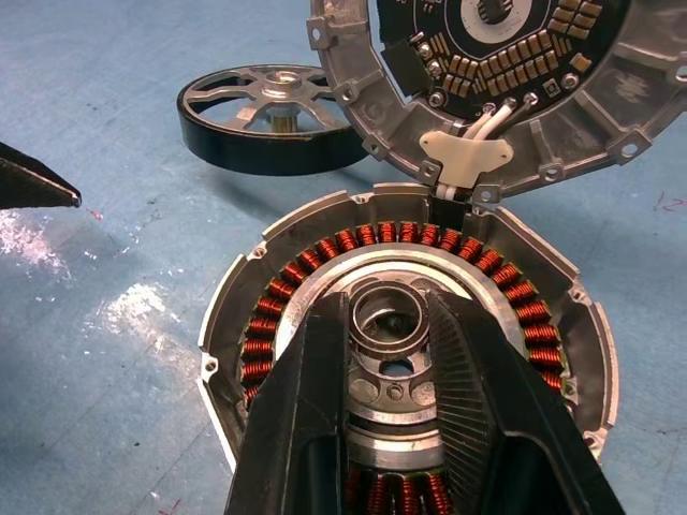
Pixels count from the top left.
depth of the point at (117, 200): 19.4 cm
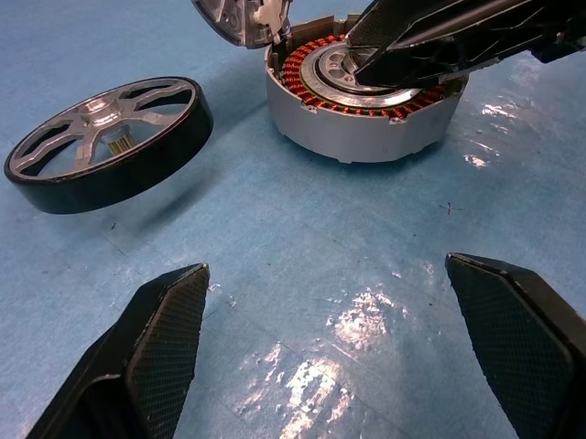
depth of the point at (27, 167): 13.6 cm
